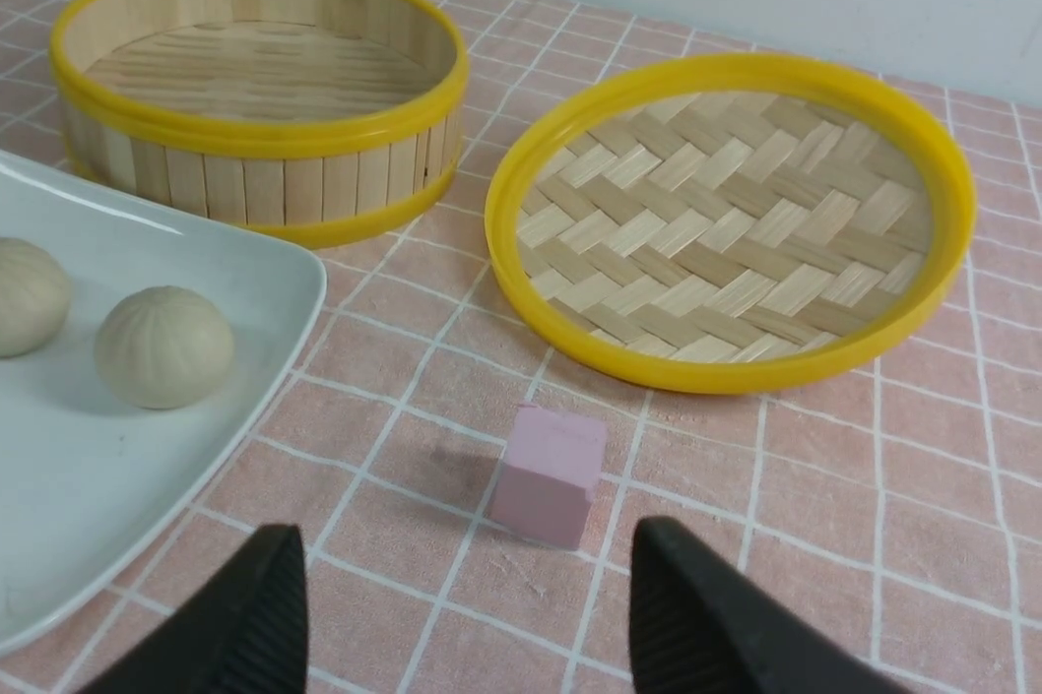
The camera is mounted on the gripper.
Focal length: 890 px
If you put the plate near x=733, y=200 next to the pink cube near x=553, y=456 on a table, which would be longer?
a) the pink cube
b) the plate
b
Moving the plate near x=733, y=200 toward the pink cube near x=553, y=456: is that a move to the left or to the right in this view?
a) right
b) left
b
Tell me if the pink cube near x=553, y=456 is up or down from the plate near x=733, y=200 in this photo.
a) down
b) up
a
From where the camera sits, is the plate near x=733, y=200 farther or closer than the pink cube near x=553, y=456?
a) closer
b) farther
b
